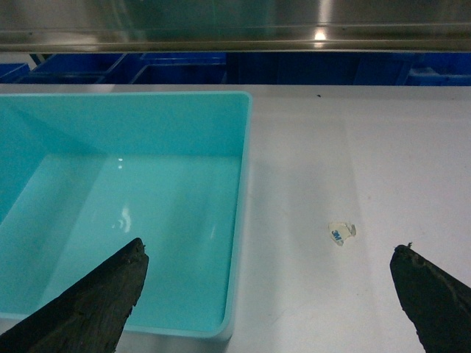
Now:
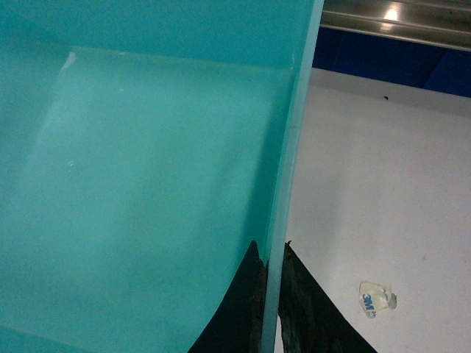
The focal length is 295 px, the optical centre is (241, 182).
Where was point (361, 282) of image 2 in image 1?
[329, 223]
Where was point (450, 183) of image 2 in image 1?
[377, 145]
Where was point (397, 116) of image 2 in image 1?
[330, 107]
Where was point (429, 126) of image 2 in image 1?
[354, 109]
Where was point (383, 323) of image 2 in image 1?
[350, 246]
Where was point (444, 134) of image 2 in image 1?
[365, 113]
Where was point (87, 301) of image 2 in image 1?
hidden
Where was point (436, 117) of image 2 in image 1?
[358, 102]
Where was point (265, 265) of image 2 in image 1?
on the gripper
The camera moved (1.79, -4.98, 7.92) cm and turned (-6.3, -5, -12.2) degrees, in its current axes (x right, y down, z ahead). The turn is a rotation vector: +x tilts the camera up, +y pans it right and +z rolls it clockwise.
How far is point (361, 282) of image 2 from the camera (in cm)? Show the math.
In image 1: (329, 223)
Lens distortion: small
With the camera's turn undone = (329, 223) rotated by (6.3, 5, 12.2) degrees = (349, 212)
Parallax in y = 212 - 282 = -70 px
Pixels from centre = 212 - 182 = 30 px
Depth = (focal length * move down - pixels from centre * move ahead) / parallax = (295 * (-4.98) - 30 * 7.92) / (-70) = (-1469.1 - 237.6) / (-70) = -1706.7 / (-70) = 24.4 cm
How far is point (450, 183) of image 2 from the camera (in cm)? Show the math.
In image 1: (377, 145)
Lens distortion: small
With the camera's turn undone = (377, 145) rotated by (6.3, 5, 12.2) degrees = (421, 144)
Parallax in y = 144 - 183 = -39 px
Pixels from centre = 144 - 182 = -38 px
Depth = (focal length * move down - pixels from centre * move ahead) / parallax = (295 * (-4.98) - (-38) * 7.92) / (-39) = (-1469.1 - (-300.96)) / (-39) = -1168.14 / (-39) = 30.0 cm
